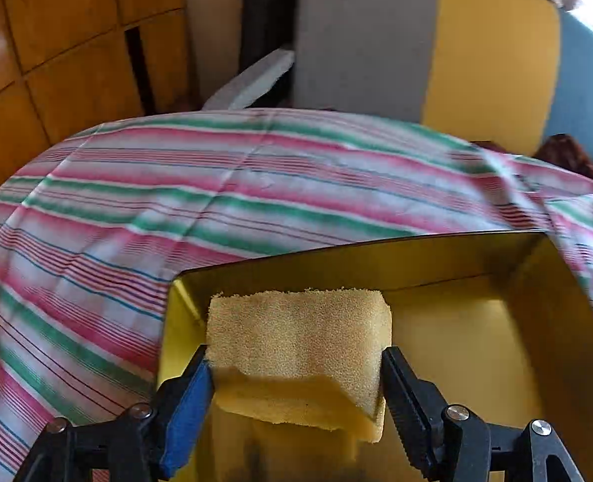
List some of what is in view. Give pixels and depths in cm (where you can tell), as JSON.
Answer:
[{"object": "yellow sponge", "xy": [300, 349], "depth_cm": 10.8}, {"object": "gold-lined box", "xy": [564, 334]}]

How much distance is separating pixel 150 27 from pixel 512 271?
1115mm

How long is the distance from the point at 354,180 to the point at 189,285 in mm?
196

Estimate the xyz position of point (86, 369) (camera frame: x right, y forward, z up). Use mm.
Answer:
(-156, 172, -90)

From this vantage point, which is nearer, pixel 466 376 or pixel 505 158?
pixel 466 376

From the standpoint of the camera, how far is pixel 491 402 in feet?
0.491

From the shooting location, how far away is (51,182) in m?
0.348

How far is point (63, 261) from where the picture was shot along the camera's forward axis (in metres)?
0.243

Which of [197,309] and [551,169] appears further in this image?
[551,169]

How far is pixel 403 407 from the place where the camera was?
2.96 inches

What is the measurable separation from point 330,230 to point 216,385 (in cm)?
17.4

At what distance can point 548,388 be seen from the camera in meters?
0.147

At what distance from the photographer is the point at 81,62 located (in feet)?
1.841

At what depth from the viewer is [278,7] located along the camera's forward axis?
0.728 metres

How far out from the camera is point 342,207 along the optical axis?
10.78 inches

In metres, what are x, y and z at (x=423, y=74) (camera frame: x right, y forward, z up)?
(0.336, 0.685, 0.455)

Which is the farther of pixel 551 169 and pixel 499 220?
pixel 551 169

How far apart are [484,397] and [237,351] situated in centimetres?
16.4
